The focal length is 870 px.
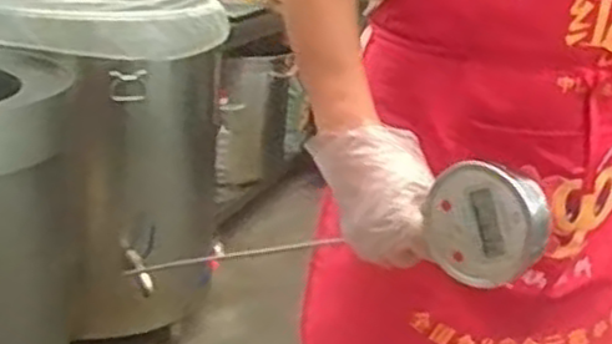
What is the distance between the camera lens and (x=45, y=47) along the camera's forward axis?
6.345ft

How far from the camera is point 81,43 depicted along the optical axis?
1.964 meters

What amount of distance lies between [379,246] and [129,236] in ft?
4.415

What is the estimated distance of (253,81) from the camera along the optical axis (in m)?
2.949

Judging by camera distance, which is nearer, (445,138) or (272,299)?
(445,138)

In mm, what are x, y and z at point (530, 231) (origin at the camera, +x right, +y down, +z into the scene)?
(183, 49, 722)

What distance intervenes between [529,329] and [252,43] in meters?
2.007

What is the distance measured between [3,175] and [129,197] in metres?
0.598

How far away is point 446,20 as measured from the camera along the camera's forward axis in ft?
2.843

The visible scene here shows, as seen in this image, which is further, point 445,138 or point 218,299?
point 218,299

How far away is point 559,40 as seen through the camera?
836 mm

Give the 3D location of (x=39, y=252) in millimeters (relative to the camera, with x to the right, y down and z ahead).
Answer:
(-479, 144, 1532)

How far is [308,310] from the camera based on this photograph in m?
1.010

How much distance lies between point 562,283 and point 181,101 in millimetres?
1382

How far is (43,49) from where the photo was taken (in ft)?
6.354

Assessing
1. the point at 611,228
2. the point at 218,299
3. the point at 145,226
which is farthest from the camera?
the point at 218,299

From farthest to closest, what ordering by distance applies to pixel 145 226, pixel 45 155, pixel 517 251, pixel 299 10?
pixel 145 226
pixel 45 155
pixel 299 10
pixel 517 251

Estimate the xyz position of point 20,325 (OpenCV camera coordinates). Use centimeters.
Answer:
(-51.3, 27.6, 152.7)

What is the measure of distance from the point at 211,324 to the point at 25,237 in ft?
3.498

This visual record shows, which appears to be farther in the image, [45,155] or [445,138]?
[45,155]

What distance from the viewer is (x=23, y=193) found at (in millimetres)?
1460

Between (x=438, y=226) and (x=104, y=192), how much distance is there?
135.5 centimetres

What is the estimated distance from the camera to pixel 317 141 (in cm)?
82.4
